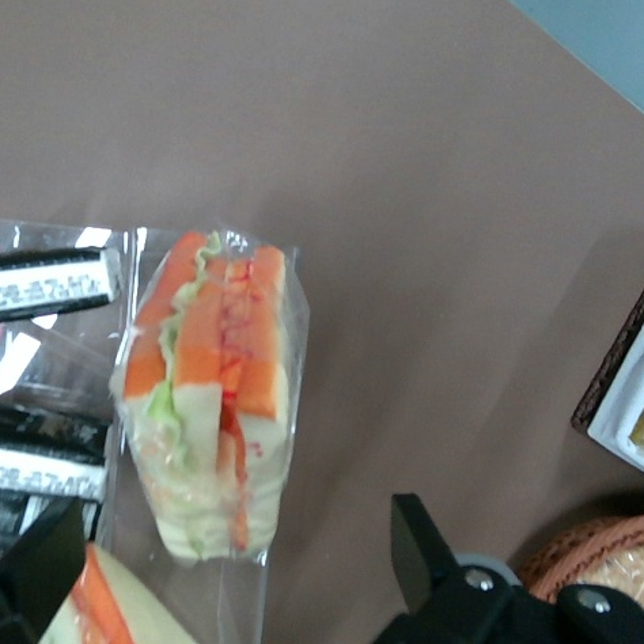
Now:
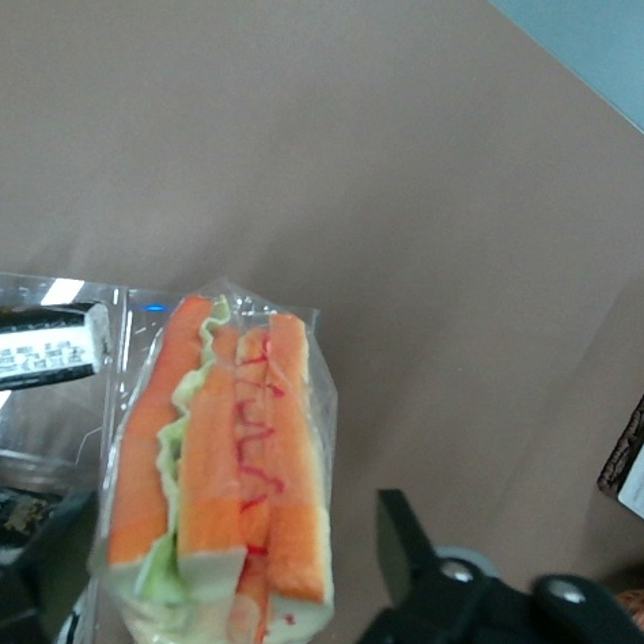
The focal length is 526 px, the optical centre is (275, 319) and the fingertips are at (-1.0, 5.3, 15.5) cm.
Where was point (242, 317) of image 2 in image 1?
[231, 248]
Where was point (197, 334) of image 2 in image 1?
[193, 260]
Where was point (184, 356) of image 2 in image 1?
[181, 275]
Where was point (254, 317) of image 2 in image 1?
[241, 248]
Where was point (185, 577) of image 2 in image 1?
[180, 413]
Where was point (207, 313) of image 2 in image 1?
[201, 244]
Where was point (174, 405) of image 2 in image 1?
[173, 306]
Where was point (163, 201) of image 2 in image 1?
[167, 162]
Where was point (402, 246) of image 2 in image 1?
[389, 204]
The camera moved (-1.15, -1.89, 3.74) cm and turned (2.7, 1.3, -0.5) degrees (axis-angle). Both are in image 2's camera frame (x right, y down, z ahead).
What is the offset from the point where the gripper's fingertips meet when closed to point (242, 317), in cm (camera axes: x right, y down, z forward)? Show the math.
Same point in image 1: (231, 248)
Lens distortion: small
With the camera's turn undone = (231, 248) rotated by (-2.7, -1.3, 0.5) degrees = (220, 273)
Parallax in y = 273 − 317 = -44 px
Pixels from centre = 273 − 319 = -46 px
Depth = (focal length × move down − pixels from centre × move ahead) ÷ parallax = (526 × (-1.89) − (-46) × 3.74) ÷ (-44) = (-994.14 − (-172.04)) ÷ (-44) = -822.1 ÷ (-44) = 18.7 cm
Right of the camera = (x − centre x) × depth ÷ focal length = (242 − 275) × 18.7 ÷ 526 = -1.2 cm
Down from the camera = (y − centre y) × depth ÷ focal length = (317 − 319) × 18.7 ÷ 526 = -0.1 cm
Offset = (right, down, depth) − fingertips = (-1.2, -0.1, 18.7) − (-1.0, 5.3, 15.5) = (-0.2, -5.4, 3.2) cm
Is that point where the fingertips would close? no
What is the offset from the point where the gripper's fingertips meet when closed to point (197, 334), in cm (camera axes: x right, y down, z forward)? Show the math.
Same point in image 1: (193, 260)
Lens distortion: small
With the camera's turn undone = (193, 260) rotated by (-2.7, -1.3, 0.5) degrees = (182, 284)
Parallax in y = 284 − 334 = -50 px
Pixels from centre = 284 − 319 = -35 px
Depth = (focal length × move down − pixels from centre × move ahead) ÷ parallax = (526 × (-1.89) − (-35) × 3.74) ÷ (-50) = (-994.14 − (-130.9)) ÷ (-50) = -863.24 ÷ (-50) = 17.3 cm
Right of the camera = (x − centre x) × depth ÷ focal length = (197 − 275) × 17.3 ÷ 526 = -2.6 cm
Down from the camera = (y − centre y) × depth ÷ focal length = (334 − 319) × 17.3 ÷ 526 = 0.5 cm
Offset = (right, down, depth) − fingertips = (-2.6, 0.5, 17.3) − (-1.0, 5.3, 15.5) = (-1.6, -4.8, 1.8) cm
Is that point where the fingertips would close? no
